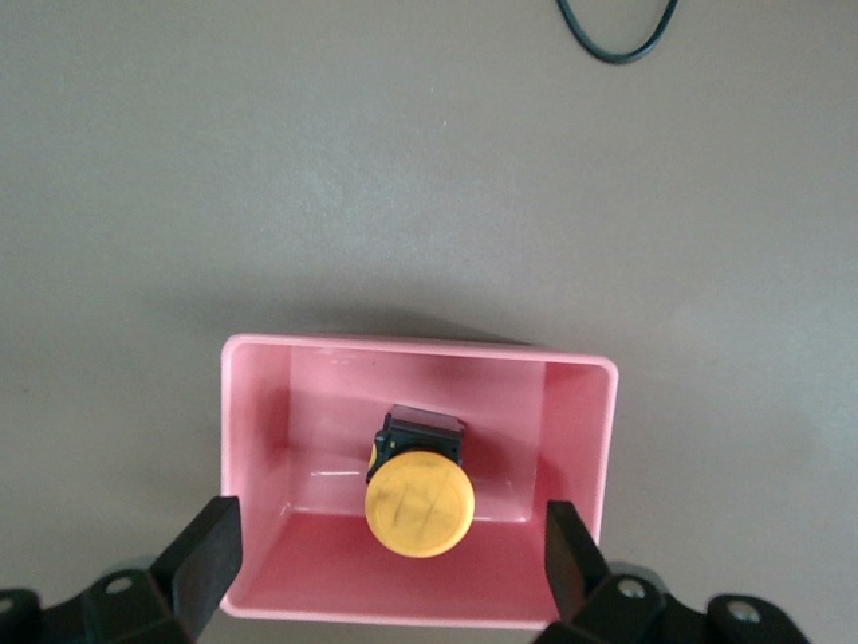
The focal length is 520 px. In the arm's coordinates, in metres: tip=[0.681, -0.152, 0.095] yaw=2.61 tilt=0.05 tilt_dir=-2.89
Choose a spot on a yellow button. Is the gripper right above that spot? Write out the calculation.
Yellow button: pixel (420, 505)
Spot straight below the gripper: (399, 491)
Gap right in the image: about 0.008 m
Gap up in the image: about -0.005 m
Image right, in the arm's axes = (cos(yaw), sin(yaw)) = (cos(2.61), sin(2.61)) = (-0.862, 0.507)
Image up, in the arm's axes = (-sin(yaw), cos(yaw)) = (-0.507, -0.862)
Move = gap right * image right + gap up * image up = 0.008 * (-0.862, 0.507) + (-0.005) * (-0.507, -0.862) = (-0.004, 0.008) m
New position = tip + move = (0.681, -0.152) + (-0.004, 0.008) = (0.677, -0.144) m
Length of the move = sqrt((-0.004)^2 + 0.008^2) = 0.009 m
Lined up (within 0.02 m)? 0.009 < 0.02, so yes
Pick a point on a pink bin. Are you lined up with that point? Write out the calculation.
Pink bin: pixel (583, 415)
Spot straight below the gripper: (399, 491)
Gap right in the image: about 0.076 m
Gap up in the image: about 0.017 m
Image right, in the arm's axes = (cos(yaw), sin(yaw)) = (cos(2.61), sin(2.61)) = (-0.862, 0.507)
Image up, in the arm's axes = (-sin(yaw), cos(yaw)) = (-0.507, -0.862)
Move = gap right * image right + gap up * image up = 0.076 * (-0.862, 0.507) + 0.017 * (-0.507, -0.862) = (-0.074, 0.024) m
New position = tip + move = (0.681, -0.152) + (-0.074, 0.024) = (0.607, -0.128) m
Length of the move = sqrt((-0.074)^2 + 0.024^2) = 0.078 m
Lined up (within 0.02 m)? 0.078 >= 0.02, so no
